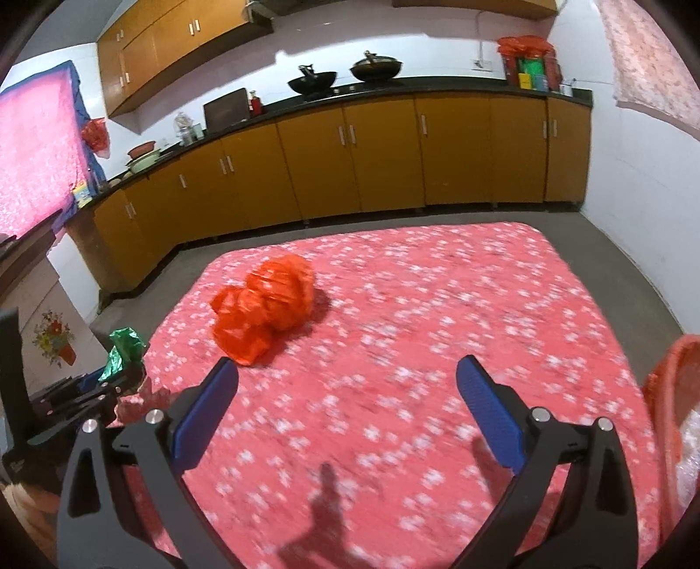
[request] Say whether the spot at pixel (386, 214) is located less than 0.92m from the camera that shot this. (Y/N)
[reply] N.
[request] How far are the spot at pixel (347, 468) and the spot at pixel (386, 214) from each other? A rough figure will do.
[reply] I'd say 1.6m.
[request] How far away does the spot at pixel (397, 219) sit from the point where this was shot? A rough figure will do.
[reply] Looks like 1.5m.
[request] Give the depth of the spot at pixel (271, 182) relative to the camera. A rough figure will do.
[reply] Looks like 1.5m.
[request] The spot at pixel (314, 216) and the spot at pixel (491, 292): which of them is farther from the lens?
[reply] The spot at pixel (314, 216).
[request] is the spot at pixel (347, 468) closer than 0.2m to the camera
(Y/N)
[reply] Y.
